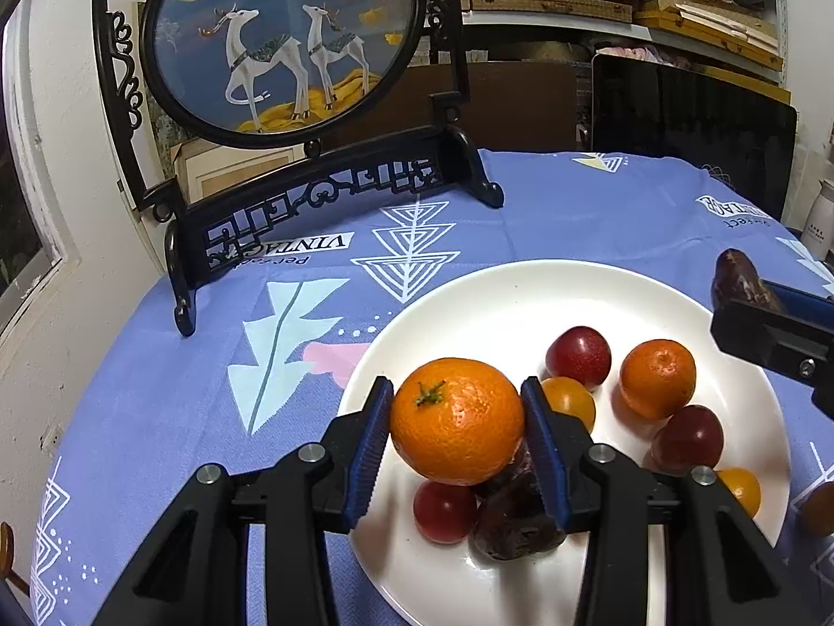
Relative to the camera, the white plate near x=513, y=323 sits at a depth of 24 centimetres.
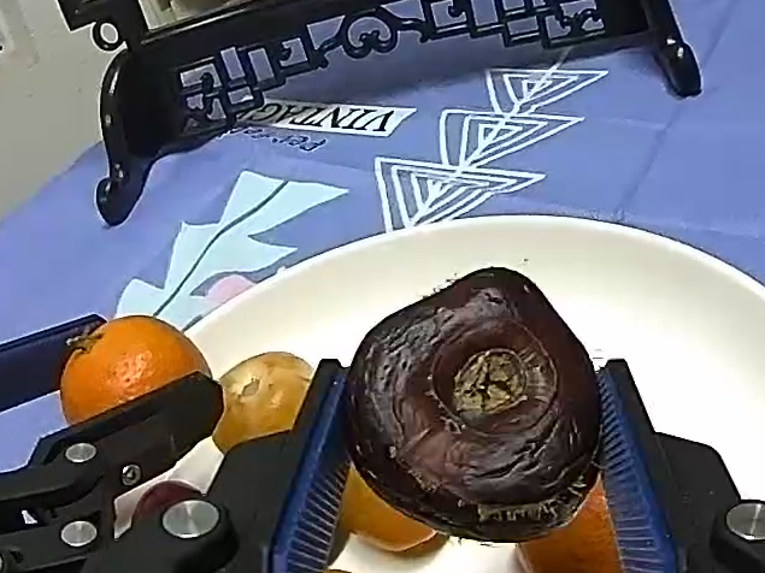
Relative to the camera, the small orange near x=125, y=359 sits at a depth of 17 centimetres.
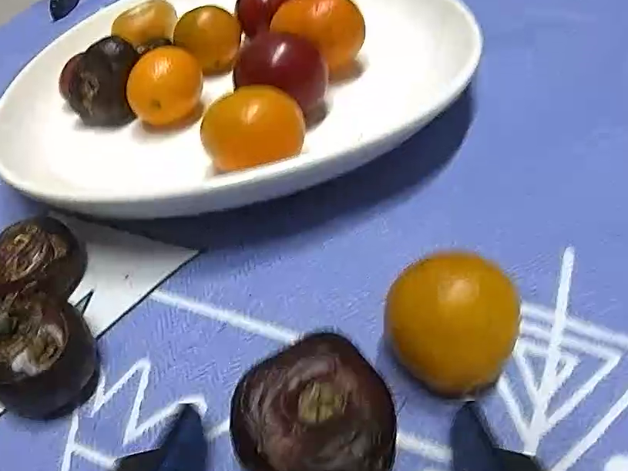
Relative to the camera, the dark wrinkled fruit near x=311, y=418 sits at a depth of 11 centimetres.
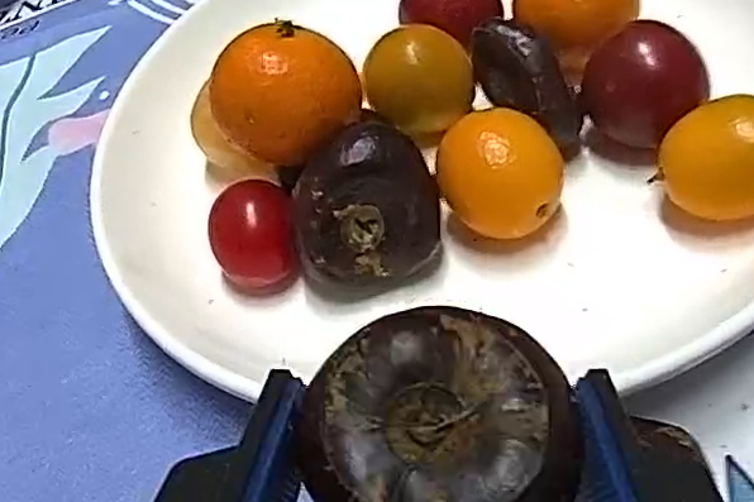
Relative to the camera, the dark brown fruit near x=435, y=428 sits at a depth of 10 centimetres.
